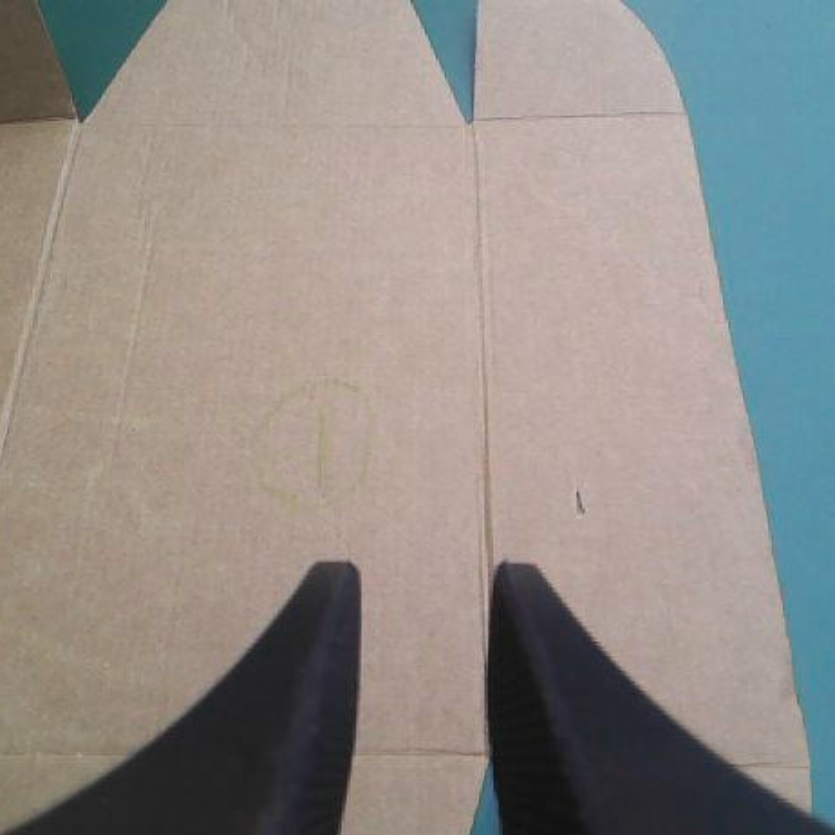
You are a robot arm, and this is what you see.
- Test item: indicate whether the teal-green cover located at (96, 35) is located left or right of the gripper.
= left
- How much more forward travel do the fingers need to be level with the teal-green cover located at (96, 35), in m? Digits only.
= 0.382
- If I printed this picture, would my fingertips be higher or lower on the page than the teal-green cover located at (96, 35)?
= lower
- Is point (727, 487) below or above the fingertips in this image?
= above
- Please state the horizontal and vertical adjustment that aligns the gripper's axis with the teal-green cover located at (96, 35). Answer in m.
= left 0.162, up 0.081
